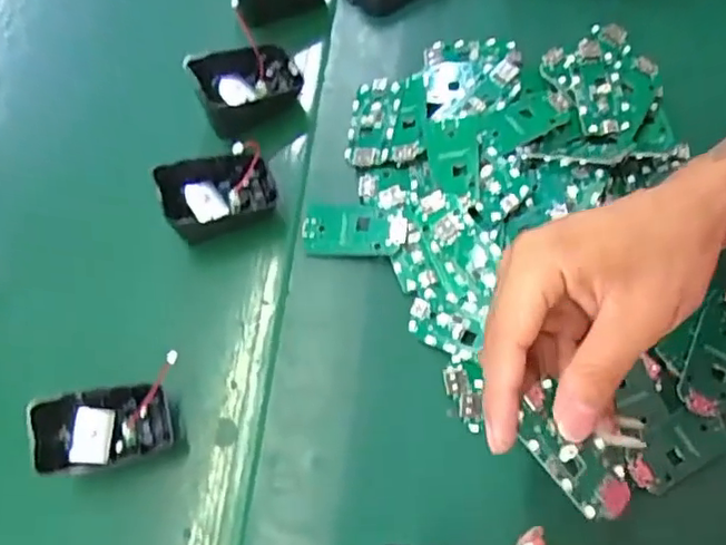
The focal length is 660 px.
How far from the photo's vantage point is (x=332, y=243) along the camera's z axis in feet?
1.339

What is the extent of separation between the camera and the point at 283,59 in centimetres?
45.9

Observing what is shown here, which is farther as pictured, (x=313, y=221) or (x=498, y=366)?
(x=313, y=221)

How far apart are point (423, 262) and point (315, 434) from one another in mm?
120

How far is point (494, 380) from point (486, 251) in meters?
0.133

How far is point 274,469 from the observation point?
353 millimetres

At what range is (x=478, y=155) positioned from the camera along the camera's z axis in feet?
1.344

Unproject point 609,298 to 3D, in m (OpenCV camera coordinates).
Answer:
(0.100, 0.011, 0.262)

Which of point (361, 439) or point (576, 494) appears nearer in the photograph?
point (576, 494)

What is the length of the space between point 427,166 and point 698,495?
26.3 centimetres

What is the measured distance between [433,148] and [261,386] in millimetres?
179

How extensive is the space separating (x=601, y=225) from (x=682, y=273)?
0.121 ft

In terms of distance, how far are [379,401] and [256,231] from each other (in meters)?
0.136

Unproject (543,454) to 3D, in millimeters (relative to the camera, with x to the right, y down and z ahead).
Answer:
(76, 76, 264)

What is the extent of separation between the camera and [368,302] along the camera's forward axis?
391 millimetres

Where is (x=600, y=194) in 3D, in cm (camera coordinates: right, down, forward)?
(14.0, -4.4, 38.6)

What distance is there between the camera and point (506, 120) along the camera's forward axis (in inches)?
16.54

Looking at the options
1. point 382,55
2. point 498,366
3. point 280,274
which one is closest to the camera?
point 498,366

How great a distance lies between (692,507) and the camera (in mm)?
377

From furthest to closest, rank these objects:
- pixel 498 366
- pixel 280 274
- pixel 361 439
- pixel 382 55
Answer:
pixel 382 55 → pixel 280 274 → pixel 361 439 → pixel 498 366

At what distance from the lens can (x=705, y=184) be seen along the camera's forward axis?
0.922 ft

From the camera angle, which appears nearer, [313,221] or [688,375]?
[688,375]

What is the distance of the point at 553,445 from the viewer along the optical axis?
0.867 ft
